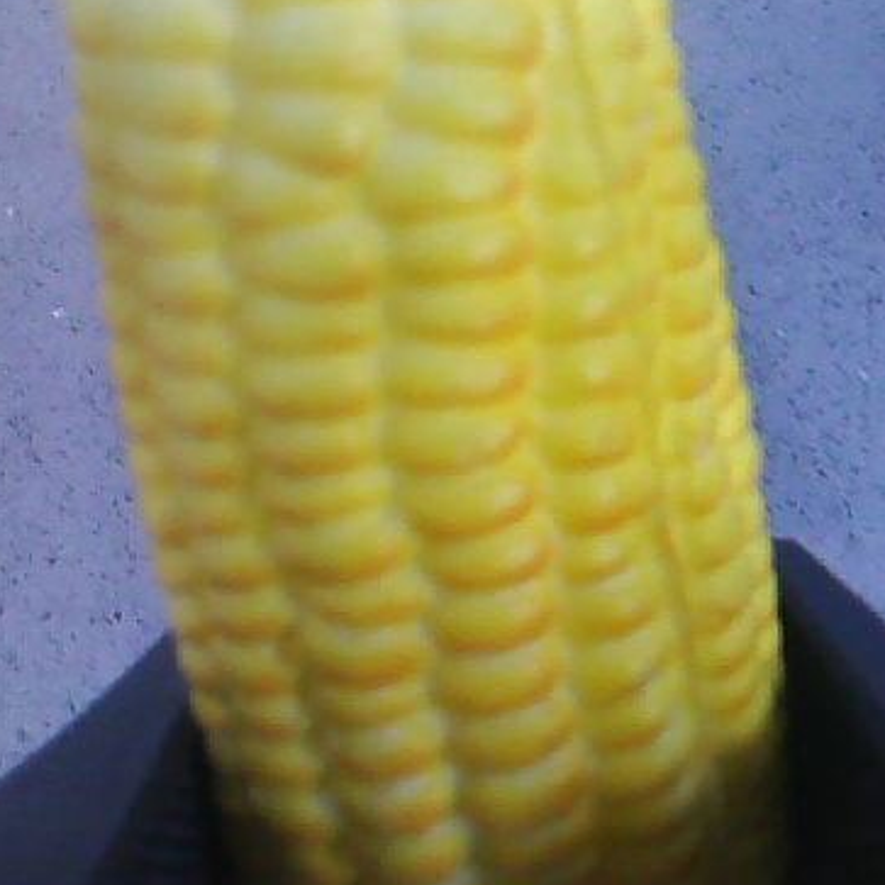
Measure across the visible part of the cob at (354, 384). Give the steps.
Physical span ≈ 4.4 cm
Opposite edges: (125, 420), (732, 326)
Span in pixels = √((732 − 125)² + (420 − 326)²) = 614 px
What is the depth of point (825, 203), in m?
0.44
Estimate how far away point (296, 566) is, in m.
0.08
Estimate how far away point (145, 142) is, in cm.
7.5
